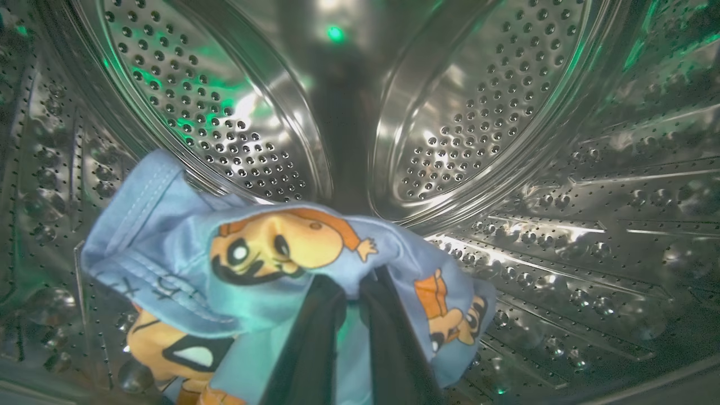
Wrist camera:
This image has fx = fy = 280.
Farther one, pixel (629, 172) or pixel (514, 198)?
=> pixel (514, 198)
Farther one, pixel (586, 41) or pixel (533, 175)?
=> pixel (533, 175)
How far does pixel (514, 210) lie from the point of view of this shot? Measure in cm. Number only.
=> 29.3
Where along the depth axis is pixel (518, 147), counting from the camera? Measure in cm. Number only.
=> 29.1
How far is pixel (548, 111) from me, looking through this camera? Measure in cm. Number only.
=> 27.2
How far off is pixel (586, 41) from pixel (548, 111)? Measure in cm. Number only.
=> 6.6
